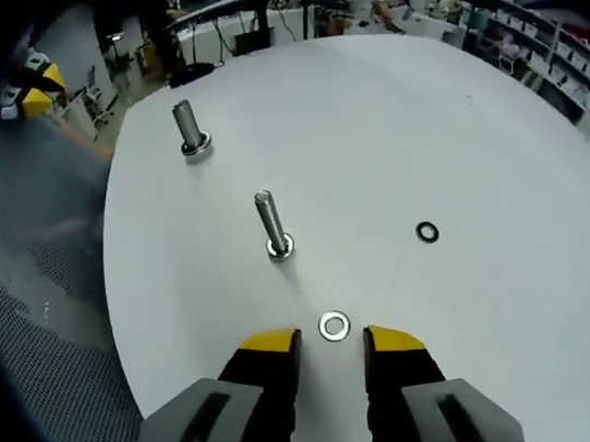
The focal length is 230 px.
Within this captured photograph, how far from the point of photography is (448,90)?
314 mm

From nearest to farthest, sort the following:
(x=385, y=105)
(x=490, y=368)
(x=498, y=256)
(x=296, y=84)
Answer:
(x=490, y=368) < (x=498, y=256) < (x=385, y=105) < (x=296, y=84)

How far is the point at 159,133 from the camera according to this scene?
0.998 ft

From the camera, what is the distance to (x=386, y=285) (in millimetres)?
145

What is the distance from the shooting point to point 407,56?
1.428ft

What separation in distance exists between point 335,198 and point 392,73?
0.348 metres

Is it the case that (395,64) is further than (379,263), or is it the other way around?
(395,64)

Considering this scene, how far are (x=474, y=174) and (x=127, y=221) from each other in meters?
0.383

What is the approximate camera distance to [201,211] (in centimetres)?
19.9

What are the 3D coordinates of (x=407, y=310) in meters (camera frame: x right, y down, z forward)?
(0.073, 0.060, 0.133)

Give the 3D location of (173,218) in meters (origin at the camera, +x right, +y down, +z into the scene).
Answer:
(-0.116, -0.003, 0.199)

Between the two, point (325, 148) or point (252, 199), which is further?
point (325, 148)

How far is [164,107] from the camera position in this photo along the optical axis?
0.369 metres

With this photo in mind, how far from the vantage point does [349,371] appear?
0.117 metres

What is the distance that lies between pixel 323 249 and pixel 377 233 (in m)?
0.043

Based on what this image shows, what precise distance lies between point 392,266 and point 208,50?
7.865 ft

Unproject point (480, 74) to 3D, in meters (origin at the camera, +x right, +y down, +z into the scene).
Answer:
(0.519, -0.442, 0.409)

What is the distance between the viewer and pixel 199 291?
0.515 feet

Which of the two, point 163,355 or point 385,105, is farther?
point 385,105

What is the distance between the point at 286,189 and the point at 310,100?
17.1 centimetres

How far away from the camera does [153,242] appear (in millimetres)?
187

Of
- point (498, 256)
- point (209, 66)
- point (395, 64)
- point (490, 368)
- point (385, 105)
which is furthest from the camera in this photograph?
point (209, 66)

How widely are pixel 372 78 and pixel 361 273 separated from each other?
0.352 meters
